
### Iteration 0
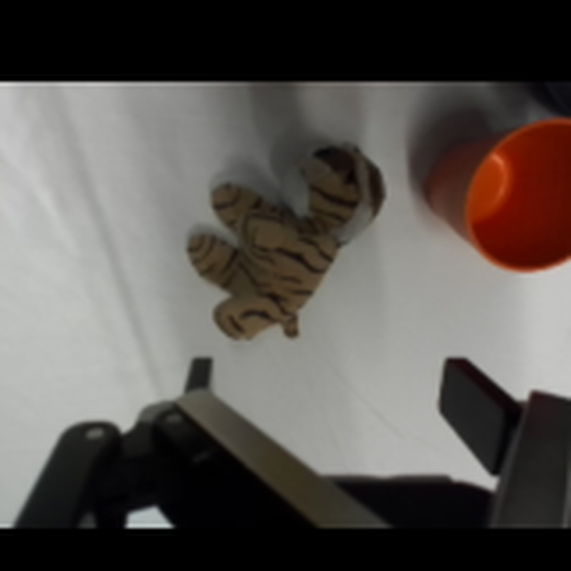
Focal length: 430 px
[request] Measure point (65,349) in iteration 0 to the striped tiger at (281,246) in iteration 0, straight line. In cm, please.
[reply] 20.7 centimetres

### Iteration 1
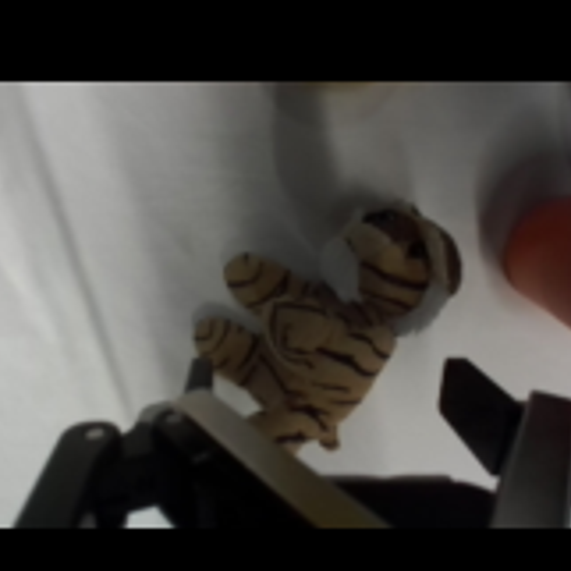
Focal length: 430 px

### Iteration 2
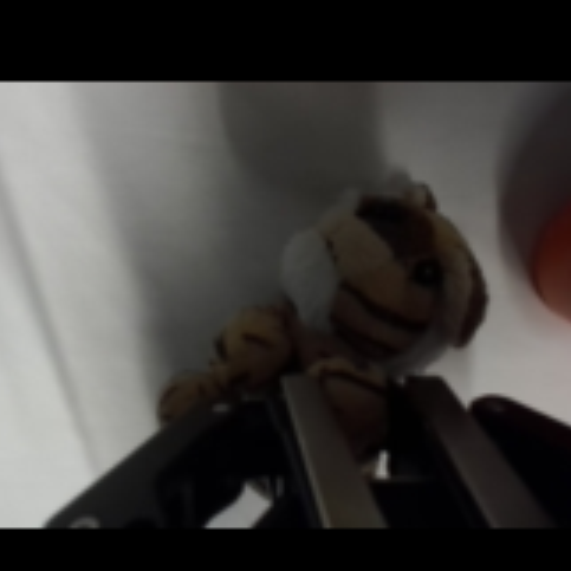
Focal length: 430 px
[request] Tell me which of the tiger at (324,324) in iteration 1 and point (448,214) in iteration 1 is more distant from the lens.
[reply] Point (448,214) in iteration 1
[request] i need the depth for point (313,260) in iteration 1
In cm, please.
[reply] 24.0 centimetres
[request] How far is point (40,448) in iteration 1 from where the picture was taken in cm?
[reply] 25.2 centimetres
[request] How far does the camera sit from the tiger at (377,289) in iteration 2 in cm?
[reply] 12.0 centimetres
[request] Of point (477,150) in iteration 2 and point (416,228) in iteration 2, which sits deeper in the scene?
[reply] Point (477,150) in iteration 2
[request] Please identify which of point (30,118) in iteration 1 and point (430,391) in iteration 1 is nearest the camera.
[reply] Point (30,118) in iteration 1
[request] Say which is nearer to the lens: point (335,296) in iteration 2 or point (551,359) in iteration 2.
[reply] Point (335,296) in iteration 2
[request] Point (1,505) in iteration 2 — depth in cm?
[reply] 18.6 centimetres
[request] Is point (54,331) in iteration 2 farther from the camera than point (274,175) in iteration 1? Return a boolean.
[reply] False
